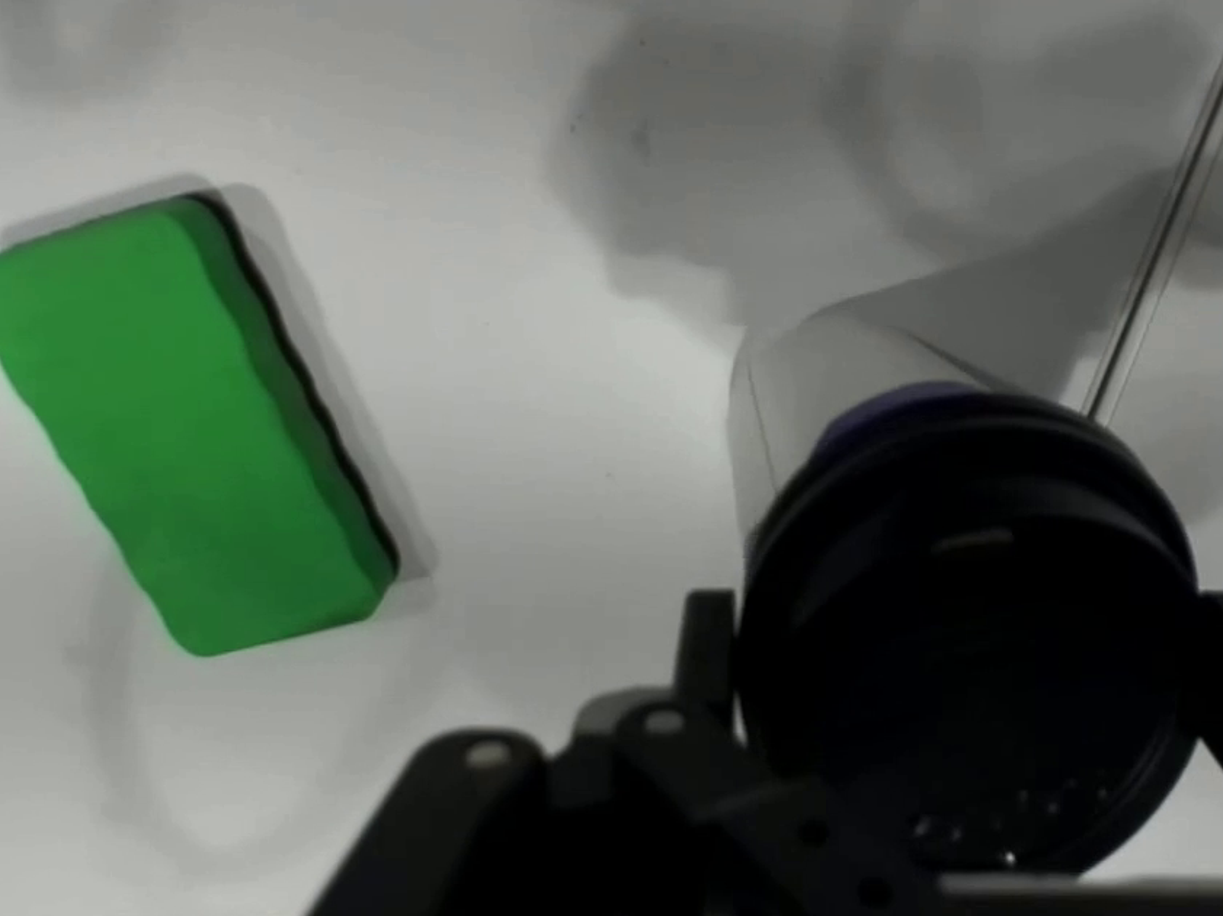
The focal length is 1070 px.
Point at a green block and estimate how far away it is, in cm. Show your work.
Position in the image: (119, 314)
Endpoints: (75, 228), (284, 637)
Apparent size = sqrt((284 - 75)**2 + (637 - 228)**2) = 459 px
Actual size ~ 10.2 cm
Depth = focal length * actual size / apparent size = 1070 * 10.2 / 459 = 23.8 cm
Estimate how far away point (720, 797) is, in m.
0.102
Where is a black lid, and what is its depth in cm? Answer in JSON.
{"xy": [972, 576], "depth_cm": 14.4}
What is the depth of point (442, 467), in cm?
26.7
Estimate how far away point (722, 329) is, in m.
0.251
